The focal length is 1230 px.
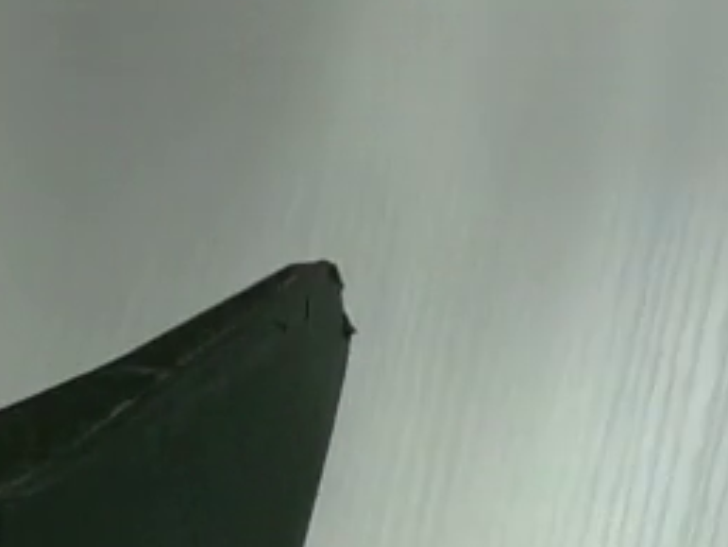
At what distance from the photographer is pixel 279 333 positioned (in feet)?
0.447

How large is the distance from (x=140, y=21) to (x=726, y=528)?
0.187m

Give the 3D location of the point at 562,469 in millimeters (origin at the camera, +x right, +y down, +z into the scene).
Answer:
(49, 48, 303)

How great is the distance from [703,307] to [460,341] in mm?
62

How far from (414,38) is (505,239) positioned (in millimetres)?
52

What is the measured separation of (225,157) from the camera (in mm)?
287

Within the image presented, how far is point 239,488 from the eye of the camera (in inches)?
5.03

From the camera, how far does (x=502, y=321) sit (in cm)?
29.7

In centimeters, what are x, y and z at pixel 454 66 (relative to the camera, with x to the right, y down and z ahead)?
(2.1, -4.8, 28.9)

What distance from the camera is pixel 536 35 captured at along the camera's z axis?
0.290m

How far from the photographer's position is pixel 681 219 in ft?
0.979

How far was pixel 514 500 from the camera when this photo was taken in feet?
0.995

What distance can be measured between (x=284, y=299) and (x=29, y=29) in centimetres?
16.0

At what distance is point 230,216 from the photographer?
0.289m

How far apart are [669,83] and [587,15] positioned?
27mm

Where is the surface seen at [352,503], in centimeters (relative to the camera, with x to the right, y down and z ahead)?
(-0.1, 5.3, 30.0)

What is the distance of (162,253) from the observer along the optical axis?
288mm

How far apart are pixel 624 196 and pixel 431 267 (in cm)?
5.0
